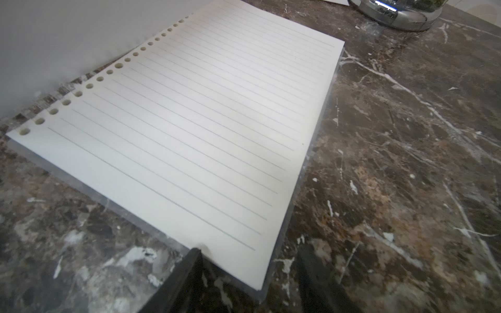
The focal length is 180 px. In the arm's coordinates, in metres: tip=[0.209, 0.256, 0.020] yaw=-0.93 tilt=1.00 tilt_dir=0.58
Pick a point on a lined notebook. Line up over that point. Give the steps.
Lined notebook: pixel (183, 133)
Where the gripper would land: (249, 256)
Error right in the image ≈ -0.049 m
Error up in the image ≈ 0.074 m
Image right, in the arm's axes = (cos(yaw), sin(yaw)) = (cos(-0.93), sin(-0.93)) = (0.598, -0.802)
Image up, in the arm's axes = (-sin(yaw), cos(yaw)) = (0.802, 0.598)
Move = error right · image right + error up · image up = -0.049 · (0.598, -0.802) + 0.074 · (0.802, 0.598) = (0.030, 0.084) m
Goal = tip + move = (0.209, 0.256) + (0.030, 0.084) = (0.239, 0.340) m
Distance to move = √(0.030² + 0.084²) = 0.089 m
Lined up already (within 0.02 m)? 0.089 ≥ 0.02, so no
